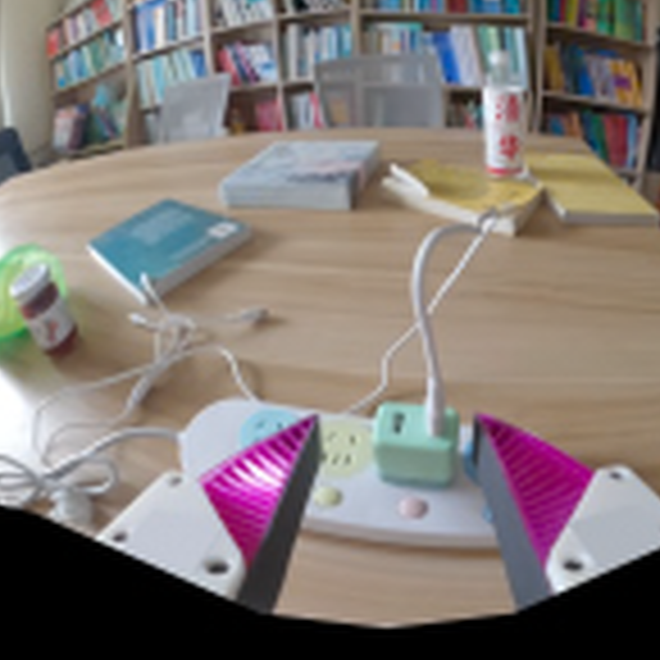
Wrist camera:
As far as I can tell, pixel (416, 61) is 1117 mm from the camera.
As far as I can tell, pixel (325, 25) is 1455 mm from the camera.
As far as I can tell, pixel (603, 193) is 468 mm from the camera.
As far as I can tell, pixel (298, 75) is 1610 mm from the camera.
As far as I can tell, pixel (366, 475) is 213 mm from the camera.
